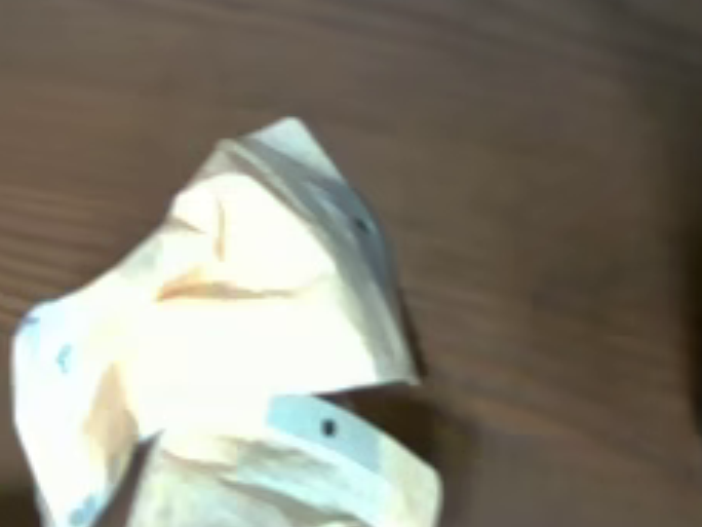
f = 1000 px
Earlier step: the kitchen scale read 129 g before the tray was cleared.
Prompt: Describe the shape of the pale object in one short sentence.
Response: It is crumpled and irregular, with folds and pointed corners.

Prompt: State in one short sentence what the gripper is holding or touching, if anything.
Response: No gripper can be clearly seen, so nothing is visibly being held or touched.

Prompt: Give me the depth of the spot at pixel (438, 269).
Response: 19 inches

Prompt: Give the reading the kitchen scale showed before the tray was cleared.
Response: 129 g

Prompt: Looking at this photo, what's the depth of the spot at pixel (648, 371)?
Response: 17 inches

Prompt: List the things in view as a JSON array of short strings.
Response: ["crumpled pale wrapper", "brown wood-grain surface"]

